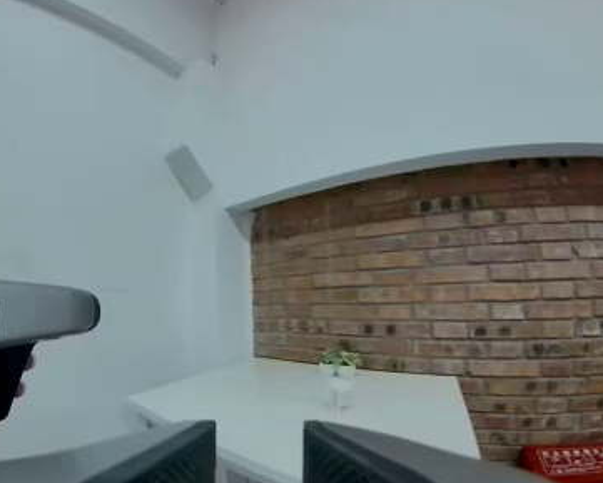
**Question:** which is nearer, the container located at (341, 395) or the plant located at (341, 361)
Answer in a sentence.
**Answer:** The closer one is the container.

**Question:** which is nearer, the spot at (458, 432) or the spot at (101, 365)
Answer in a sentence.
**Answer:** The closer one is the spot at (458, 432).

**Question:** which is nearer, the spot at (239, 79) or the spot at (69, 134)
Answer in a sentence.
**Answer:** The closer one is the spot at (69, 134).

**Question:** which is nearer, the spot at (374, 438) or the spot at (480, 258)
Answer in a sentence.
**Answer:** The closer one is the spot at (374, 438).

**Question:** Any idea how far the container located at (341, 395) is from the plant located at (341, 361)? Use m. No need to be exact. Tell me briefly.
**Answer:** Just about 0.28 m.

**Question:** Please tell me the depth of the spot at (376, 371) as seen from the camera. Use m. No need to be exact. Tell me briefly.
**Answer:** Estimated at 0.80 m.

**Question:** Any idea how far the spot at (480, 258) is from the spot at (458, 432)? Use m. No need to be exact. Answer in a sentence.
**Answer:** I get 0.56 m.

